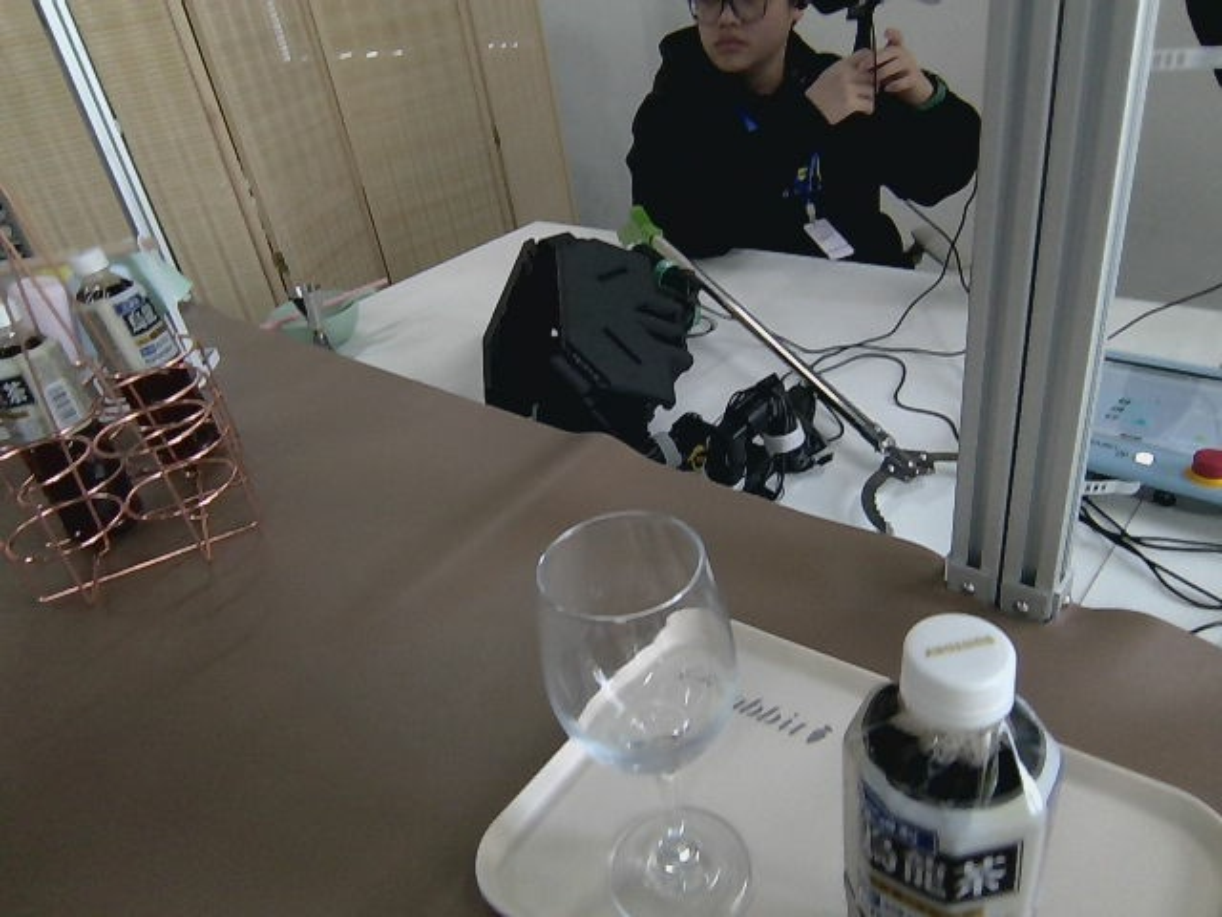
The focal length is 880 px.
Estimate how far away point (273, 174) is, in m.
1.759
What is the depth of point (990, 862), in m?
0.202
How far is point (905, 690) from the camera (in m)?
0.200
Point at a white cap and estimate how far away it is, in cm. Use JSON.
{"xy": [961, 663], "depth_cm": 19.1}
